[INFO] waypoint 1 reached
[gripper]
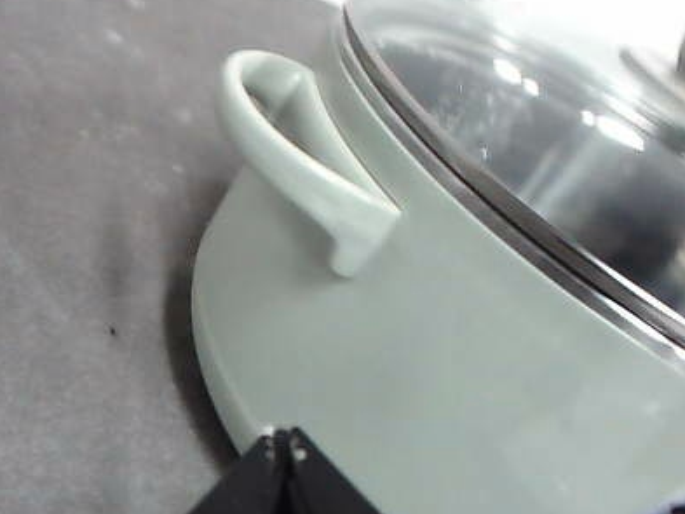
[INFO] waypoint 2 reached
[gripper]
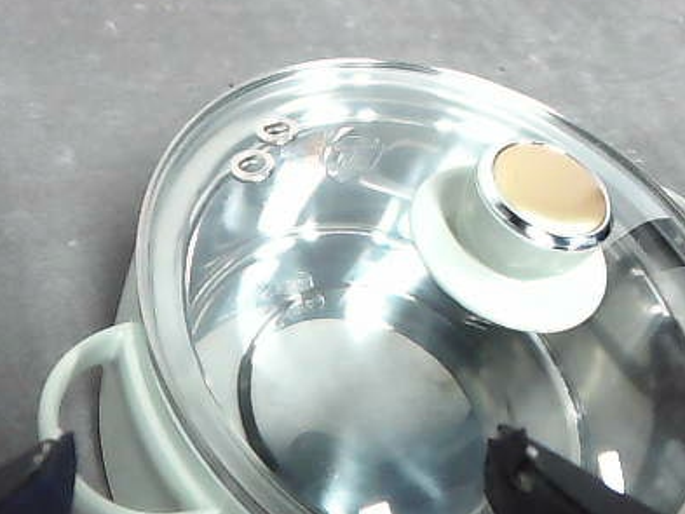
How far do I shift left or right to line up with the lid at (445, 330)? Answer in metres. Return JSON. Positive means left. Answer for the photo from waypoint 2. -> {"left_m": -0.081}
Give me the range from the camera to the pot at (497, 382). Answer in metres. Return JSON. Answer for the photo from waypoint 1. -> {"value_m": 0.192}
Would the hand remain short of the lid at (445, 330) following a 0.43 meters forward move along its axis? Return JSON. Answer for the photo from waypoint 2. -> {"value": false}
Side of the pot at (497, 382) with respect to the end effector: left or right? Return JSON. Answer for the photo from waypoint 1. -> {"value": "right"}
